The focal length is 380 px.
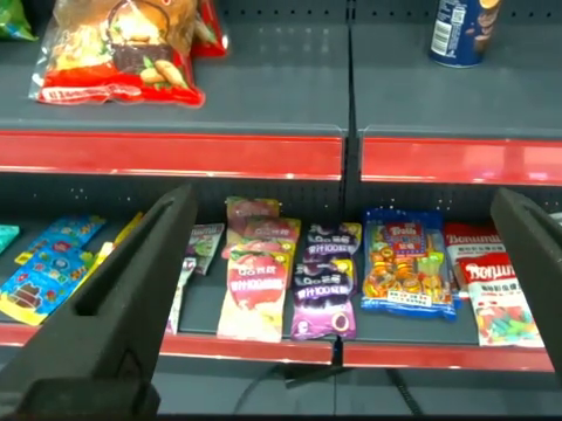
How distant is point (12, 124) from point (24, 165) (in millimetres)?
41

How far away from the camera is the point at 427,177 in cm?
34.4

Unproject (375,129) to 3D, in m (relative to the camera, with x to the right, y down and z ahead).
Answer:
(0.086, -0.074, 0.343)

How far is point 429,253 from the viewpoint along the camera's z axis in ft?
2.26

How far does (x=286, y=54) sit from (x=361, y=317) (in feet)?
1.42

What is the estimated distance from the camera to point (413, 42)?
49.1 centimetres

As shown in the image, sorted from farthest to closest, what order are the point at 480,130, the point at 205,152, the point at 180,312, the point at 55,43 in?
1. the point at 180,312
2. the point at 55,43
3. the point at 205,152
4. the point at 480,130

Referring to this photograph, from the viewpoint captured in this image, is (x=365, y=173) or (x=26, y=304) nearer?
(x=365, y=173)

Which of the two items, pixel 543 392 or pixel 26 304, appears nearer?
pixel 26 304

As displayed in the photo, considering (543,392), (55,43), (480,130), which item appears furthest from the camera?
(543,392)

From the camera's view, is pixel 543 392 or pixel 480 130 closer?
pixel 480 130

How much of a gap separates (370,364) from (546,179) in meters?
0.42

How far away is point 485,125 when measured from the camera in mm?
335

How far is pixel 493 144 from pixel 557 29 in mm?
325

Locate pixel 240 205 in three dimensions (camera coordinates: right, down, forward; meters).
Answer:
(-0.083, -0.010, 0.829)

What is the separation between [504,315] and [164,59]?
627 millimetres

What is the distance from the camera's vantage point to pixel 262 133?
36.0 centimetres

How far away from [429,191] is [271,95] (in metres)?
0.47

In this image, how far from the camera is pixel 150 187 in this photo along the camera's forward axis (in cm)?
85.9

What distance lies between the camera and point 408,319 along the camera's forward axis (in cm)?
63.2

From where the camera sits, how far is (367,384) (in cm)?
93.6

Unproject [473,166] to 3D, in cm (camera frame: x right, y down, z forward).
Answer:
(17.6, -4.0, 33.4)

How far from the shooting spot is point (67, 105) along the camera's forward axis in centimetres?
42.6
